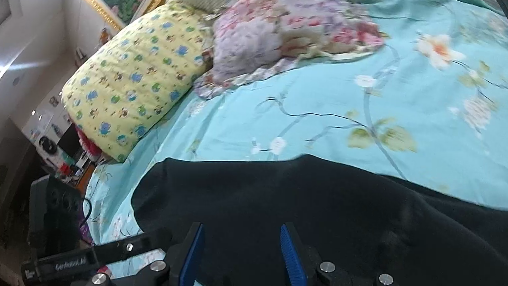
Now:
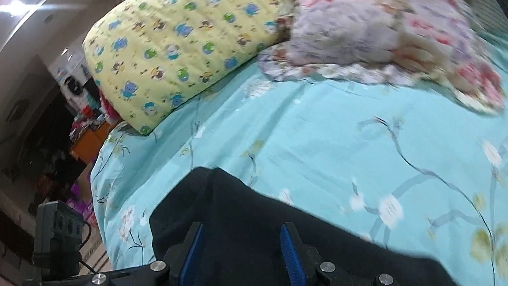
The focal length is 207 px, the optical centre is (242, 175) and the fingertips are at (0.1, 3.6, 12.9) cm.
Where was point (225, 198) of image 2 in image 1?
[173, 171]
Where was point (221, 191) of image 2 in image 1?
[172, 170]
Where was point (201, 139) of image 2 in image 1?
[161, 152]
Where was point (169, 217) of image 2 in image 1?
[142, 194]
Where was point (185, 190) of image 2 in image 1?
[150, 176]
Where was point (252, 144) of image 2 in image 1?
[192, 142]
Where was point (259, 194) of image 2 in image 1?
[196, 162]
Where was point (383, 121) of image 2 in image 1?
[272, 98]
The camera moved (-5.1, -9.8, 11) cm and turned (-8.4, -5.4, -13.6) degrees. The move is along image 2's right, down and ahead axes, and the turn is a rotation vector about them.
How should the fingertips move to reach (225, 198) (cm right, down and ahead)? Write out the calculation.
In image 1: (173, 171)
Lens distortion: small
Corrected for the turn = (173, 171) rotated by (8.4, 5.4, 13.6) degrees = (199, 127)
Parallax in y = 127 - 198 = -71 px
Pixels from centre = 127 - 175 = -48 px
Depth = (focal length * move down - pixels from centre * move ahead) / parallax = (207 * (-9.8) - (-48) * 11) / (-71) = (-2028.6 - (-528)) / (-71) = -1500.6 / (-71) = 21.1 cm
Right of the camera = (x - centre x) * depth / focal length = (225 - 242) * 21.1 / 207 = -1.7 cm
Down from the camera = (y - centre y) * depth / focal length = (198 - 175) * 21.1 / 207 = 2.3 cm
Offset = (right, down, depth) - fingertips = (-1.7, 2.3, 21.1) - (0.1, 3.6, 12.9) = (-1.8, -1.3, 8.2) cm
If I closed now, would that point be between the fingertips? no
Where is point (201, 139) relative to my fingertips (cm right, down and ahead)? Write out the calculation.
In image 1: (161, 152)
Lens distortion: too large to triangulate
Depth ≈ 35.8 cm
Right of the camera ≈ -7.4 cm
Down from the camera ≈ -6.4 cm
Offset = (right, down, depth) - fingertips = (-7.4, -6.4, 35.8) - (0.1, 3.6, 12.9) = (-7.5, -10.0, 22.9) cm
If I closed now, would that point be between the fingertips? no
